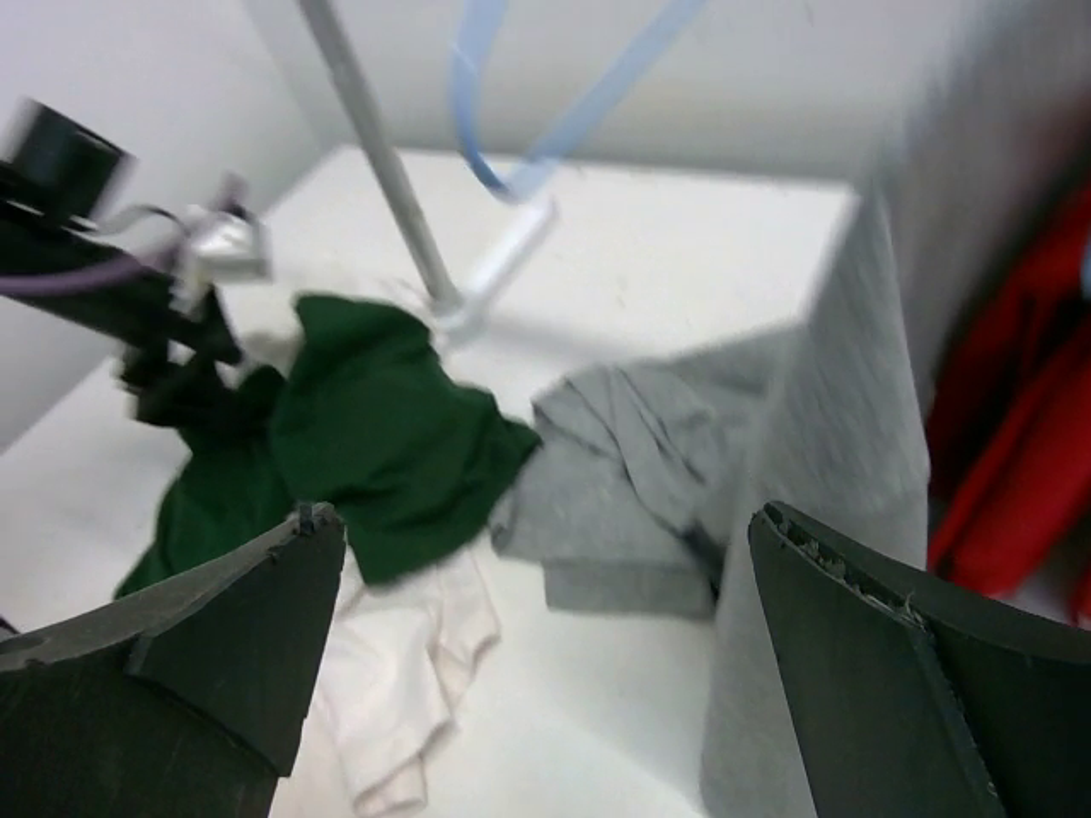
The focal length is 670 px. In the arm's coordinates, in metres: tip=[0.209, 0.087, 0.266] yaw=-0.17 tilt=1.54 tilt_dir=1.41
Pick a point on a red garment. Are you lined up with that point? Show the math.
Red garment: at (1010, 421)
Spot straight below the gripper: (688, 783)
Gap right in the picture: about 0.138 m
Gap up in the picture: about 0.063 m
Picture right, in the arm's axes = (cos(yaw), sin(yaw)) = (cos(-0.17), sin(-0.17)) = (0.986, -0.169)
Picture up, in the arm's axes = (-sin(yaw), cos(yaw)) = (0.169, 0.986)
Move = gap right * picture right + gap up * picture up = 0.138 * (0.986, -0.169) + 0.063 * (0.169, 0.986) = (0.147, 0.039) m
Target = tip + move = (0.209, 0.087) + (0.147, 0.039) = (0.356, 0.126) m
Distance to move = sqrt(0.147^2 + 0.039^2) = 0.152 m
Lined up (within 0.02 m)? 0.152 >= 0.02, so no
